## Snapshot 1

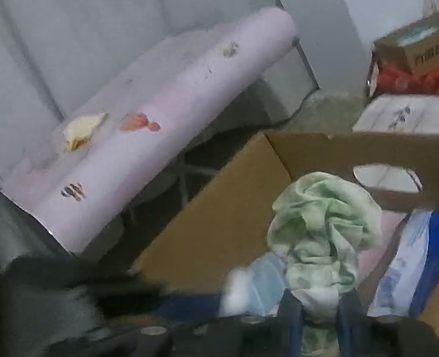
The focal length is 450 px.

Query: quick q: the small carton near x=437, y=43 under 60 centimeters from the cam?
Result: No.
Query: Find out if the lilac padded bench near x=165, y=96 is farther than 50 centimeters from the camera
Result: Yes.
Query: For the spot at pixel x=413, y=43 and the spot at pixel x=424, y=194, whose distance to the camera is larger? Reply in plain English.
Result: The spot at pixel x=413, y=43 is more distant.
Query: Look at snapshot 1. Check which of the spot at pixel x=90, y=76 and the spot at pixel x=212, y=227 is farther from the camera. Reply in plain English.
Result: The spot at pixel x=90, y=76, it's more distant.
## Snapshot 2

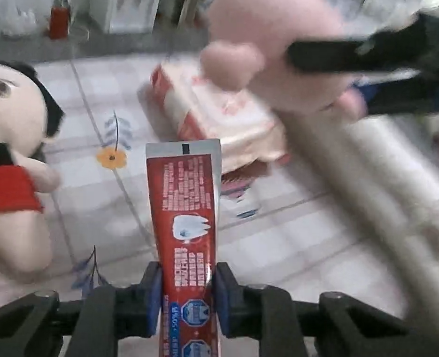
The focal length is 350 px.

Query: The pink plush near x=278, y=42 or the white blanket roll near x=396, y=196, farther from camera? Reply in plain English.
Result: That's the white blanket roll.
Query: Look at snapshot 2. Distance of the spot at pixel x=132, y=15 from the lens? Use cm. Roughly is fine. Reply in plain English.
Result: 155 centimeters or so.
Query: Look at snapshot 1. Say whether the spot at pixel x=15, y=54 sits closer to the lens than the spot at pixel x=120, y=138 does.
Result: No.
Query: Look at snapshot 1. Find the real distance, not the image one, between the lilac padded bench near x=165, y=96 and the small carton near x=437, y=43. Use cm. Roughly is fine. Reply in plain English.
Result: 82 centimeters or so.
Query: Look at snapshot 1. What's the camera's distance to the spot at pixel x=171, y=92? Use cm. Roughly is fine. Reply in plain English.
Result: 101 centimeters from the camera.
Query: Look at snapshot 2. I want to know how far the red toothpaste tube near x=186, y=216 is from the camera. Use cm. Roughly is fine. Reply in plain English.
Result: Its depth is about 14 centimeters.
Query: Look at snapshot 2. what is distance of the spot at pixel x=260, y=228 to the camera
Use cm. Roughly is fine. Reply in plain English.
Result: It's roughly 39 centimeters from the lens.
